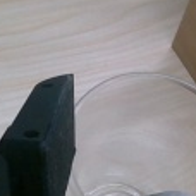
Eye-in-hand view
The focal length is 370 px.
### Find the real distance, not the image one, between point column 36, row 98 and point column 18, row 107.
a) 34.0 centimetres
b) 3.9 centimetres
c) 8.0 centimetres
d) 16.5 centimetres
d

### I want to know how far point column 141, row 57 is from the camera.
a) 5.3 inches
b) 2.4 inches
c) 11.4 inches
c

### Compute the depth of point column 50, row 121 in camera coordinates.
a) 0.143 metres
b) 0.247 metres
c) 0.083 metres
c

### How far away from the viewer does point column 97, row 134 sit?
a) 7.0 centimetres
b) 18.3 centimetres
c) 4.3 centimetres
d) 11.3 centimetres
b

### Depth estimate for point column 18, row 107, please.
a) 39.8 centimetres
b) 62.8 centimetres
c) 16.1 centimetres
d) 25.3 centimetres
d

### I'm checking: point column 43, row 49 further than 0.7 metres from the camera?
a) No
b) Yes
a

